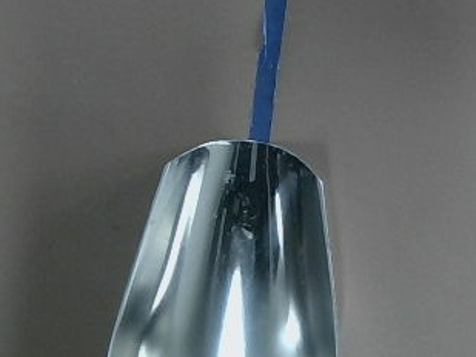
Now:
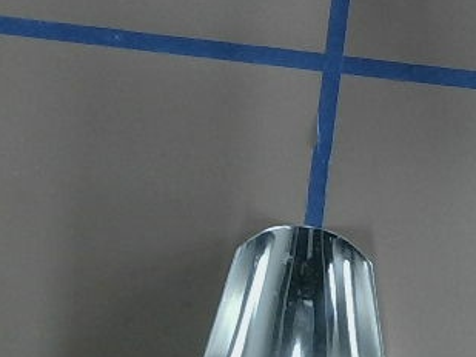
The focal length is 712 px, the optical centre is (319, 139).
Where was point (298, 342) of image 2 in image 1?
[237, 269]
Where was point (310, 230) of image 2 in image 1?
[253, 144]
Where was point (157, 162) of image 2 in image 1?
[80, 66]
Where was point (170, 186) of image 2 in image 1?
[95, 95]
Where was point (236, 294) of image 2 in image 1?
[166, 217]
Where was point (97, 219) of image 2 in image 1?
[13, 131]
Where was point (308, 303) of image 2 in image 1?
[249, 227]
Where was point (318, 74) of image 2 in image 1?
out of view
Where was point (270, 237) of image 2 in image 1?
[205, 153]
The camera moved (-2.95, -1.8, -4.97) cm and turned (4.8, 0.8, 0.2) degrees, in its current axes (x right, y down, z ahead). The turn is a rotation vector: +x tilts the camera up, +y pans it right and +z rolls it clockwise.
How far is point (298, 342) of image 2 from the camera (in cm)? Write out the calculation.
In image 1: (237, 269)
Lens distortion: small
Without the rotation = (237, 269) rotated by (-4.8, -0.8, -0.2) degrees = (226, 332)
Disparity in x = 226 - 298 = -72 px
Pixels from centre = 226 - 319 = -93 px
Depth = (focal length * move right - pixels from centre * move ahead) / disparity = (712 * (-2.95) - (-93) * (-4.97)) / (-72) = (-2100.4 - 462.21) / (-72) = -2562.61 / (-72) = 35.6 cm
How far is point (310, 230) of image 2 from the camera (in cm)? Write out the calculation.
In image 1: (253, 144)
Lens distortion: small
Without the rotation = (253, 144) rotated by (-4.8, -0.8, -0.2) degrees = (243, 204)
Disparity in x = 243 - 310 = -67 px
Pixels from centre = 243 - 319 = -76 px
Depth = (focal length * move right - pixels from centre * move ahead) / disparity = (712 * (-2.95) - (-76) * (-4.97)) / (-67) = (-2100.4 - 377.72) / (-67) = -2478.12 / (-67) = 37.0 cm
